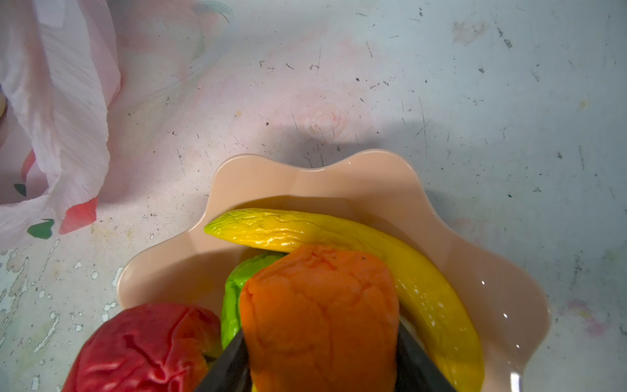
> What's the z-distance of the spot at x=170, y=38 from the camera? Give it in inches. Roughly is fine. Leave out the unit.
10
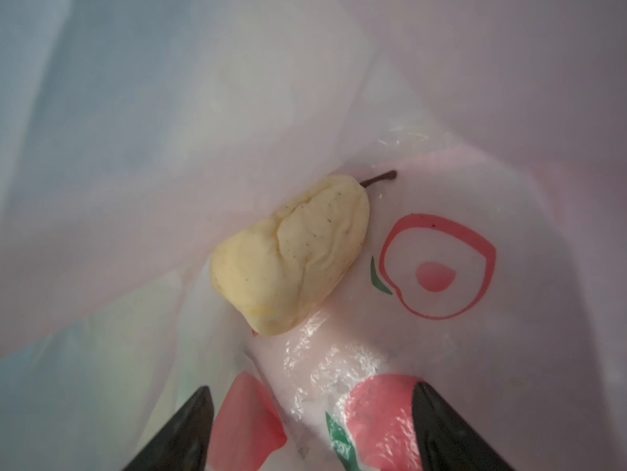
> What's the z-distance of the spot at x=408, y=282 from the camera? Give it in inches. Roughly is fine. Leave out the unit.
5
